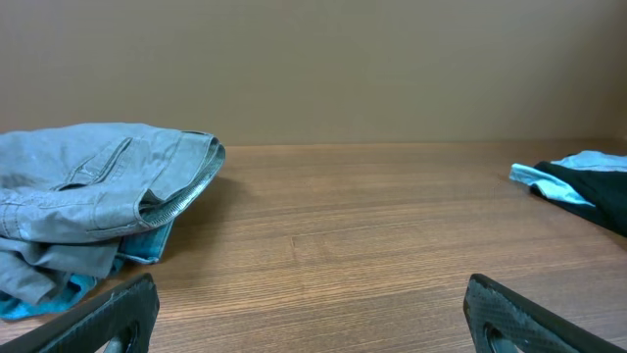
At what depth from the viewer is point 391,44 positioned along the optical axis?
57.4 centimetres

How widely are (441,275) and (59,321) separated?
0.352m

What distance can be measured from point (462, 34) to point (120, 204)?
623 mm

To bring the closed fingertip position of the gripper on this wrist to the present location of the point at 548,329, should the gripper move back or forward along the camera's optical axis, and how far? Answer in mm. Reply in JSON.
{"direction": "back", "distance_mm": 32}

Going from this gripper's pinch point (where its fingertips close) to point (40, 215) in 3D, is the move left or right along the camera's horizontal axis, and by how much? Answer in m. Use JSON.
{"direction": "left", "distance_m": 0.222}

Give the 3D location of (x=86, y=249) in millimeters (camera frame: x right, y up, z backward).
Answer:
(-197, -62, -273)

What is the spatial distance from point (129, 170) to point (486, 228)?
0.461 m

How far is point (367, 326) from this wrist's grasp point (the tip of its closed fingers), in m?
0.221

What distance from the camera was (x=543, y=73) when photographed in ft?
2.217

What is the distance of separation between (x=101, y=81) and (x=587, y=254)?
0.739m

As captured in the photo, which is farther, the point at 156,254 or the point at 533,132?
the point at 533,132

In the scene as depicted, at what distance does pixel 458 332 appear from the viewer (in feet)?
0.941

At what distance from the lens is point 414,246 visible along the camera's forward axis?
389mm

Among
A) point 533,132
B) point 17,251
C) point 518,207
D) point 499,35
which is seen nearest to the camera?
point 17,251

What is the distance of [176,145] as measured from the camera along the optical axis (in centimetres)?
39.7

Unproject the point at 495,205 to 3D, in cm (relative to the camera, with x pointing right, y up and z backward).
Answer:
(28.0, -4.3, -48.9)

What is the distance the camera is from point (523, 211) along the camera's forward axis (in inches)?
18.94

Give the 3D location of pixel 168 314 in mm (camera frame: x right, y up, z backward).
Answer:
(-130, -121, -280)

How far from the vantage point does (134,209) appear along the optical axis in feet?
0.889

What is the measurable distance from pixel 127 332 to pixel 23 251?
245mm

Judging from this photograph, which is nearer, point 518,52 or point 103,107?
point 103,107

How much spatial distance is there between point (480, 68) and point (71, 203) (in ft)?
2.296

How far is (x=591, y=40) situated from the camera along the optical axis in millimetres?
661

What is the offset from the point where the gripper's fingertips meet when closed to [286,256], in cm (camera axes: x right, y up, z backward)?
(-3.0, -5.4, -26.1)

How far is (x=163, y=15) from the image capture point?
1.557 ft

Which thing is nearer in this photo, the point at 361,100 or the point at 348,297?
the point at 348,297

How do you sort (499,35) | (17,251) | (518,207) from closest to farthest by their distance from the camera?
1. (17,251)
2. (518,207)
3. (499,35)
